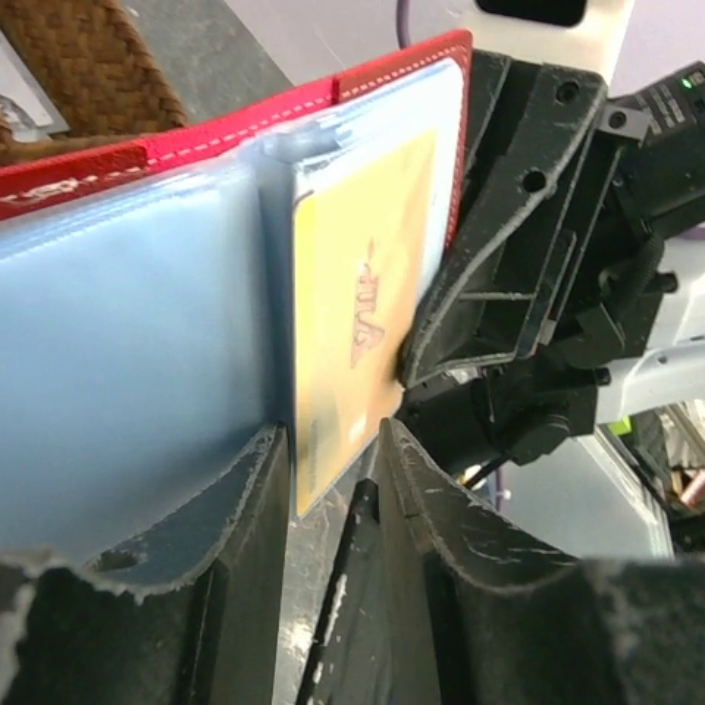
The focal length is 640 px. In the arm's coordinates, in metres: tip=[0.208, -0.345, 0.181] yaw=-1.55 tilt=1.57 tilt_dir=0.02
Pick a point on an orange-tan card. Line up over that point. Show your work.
Orange-tan card: at (363, 213)
Spot straight below the gripper: (325, 437)
Error right in the picture ≈ -0.026 m (measured in the arm's xy plane; from this camera angle, the point appears right of the landing spot)
Error up in the picture ≈ 0.025 m
Picture right, in the arm's axes = (cos(yaw), sin(yaw)) = (cos(-1.55), sin(-1.55)) = (0.021, -1.000)
Picture up, in the arm's axes = (-sin(yaw), cos(yaw)) = (1.000, 0.021)
Move = error right · picture right + error up · picture up = -0.026 · (0.021, -1.000) + 0.025 · (1.000, 0.021) = (0.024, 0.027) m
Target = tip + move = (0.208, -0.345) + (0.024, 0.027) = (0.232, -0.318) m
Length of the move = √(0.024² + 0.027²) = 0.036 m
Lined up already (within 0.02 m)? 0.036 ≥ 0.02, so no
